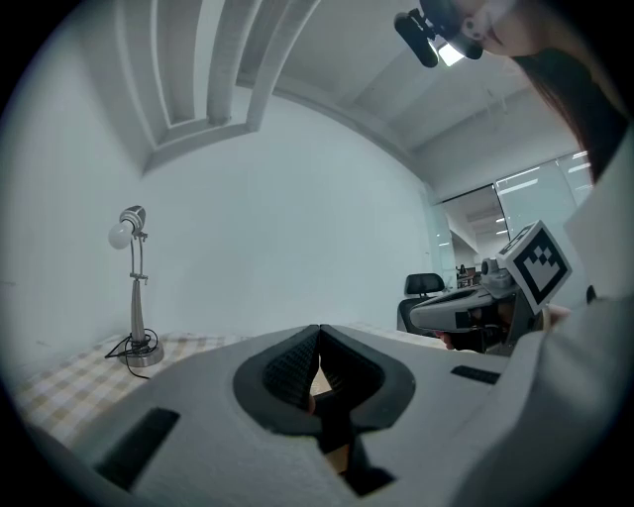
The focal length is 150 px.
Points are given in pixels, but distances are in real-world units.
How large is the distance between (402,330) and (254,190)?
135.4 cm

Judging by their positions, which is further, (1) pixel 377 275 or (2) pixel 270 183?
(1) pixel 377 275

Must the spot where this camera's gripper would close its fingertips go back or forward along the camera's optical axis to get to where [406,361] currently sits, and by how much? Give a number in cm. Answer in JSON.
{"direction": "back", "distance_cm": 5.7}

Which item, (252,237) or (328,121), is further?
(328,121)

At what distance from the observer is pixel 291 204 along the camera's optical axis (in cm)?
75.9

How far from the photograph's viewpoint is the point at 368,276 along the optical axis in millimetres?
931

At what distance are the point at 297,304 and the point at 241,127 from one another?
1071 mm

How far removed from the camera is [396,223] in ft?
3.97

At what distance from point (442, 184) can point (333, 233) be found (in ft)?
8.28

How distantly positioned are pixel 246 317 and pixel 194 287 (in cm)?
24.5

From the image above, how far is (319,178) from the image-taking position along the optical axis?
2.886 ft

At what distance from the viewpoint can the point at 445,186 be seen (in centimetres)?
191.0

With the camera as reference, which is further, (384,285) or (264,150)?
(384,285)

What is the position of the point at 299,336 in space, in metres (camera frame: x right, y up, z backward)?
(-0.011, -0.052, -0.086)

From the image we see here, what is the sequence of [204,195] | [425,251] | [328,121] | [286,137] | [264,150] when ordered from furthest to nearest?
[425,251]
[328,121]
[286,137]
[264,150]
[204,195]

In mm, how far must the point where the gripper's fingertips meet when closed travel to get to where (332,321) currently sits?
722

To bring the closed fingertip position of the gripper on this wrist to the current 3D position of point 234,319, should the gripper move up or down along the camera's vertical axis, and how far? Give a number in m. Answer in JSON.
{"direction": "down", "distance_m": 0.223}

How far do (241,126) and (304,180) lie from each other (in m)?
0.54

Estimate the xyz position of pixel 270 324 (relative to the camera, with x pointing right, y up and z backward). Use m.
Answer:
(-0.203, -0.317, -0.612)

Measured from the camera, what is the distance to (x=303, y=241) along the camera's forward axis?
0.76m

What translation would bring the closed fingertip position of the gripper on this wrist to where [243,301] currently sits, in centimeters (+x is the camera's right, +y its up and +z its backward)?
(-31.8, -15.1, -46.6)

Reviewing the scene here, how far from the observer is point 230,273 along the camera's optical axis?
571 mm

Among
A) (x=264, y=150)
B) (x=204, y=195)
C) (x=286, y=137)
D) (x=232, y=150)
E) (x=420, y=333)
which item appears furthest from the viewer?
(x=420, y=333)

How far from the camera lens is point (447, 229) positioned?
6.120ft

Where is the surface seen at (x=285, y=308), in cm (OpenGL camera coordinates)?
(-14.3, -25.5, -65.7)

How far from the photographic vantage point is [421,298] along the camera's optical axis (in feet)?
3.55

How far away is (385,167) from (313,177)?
38.04 inches
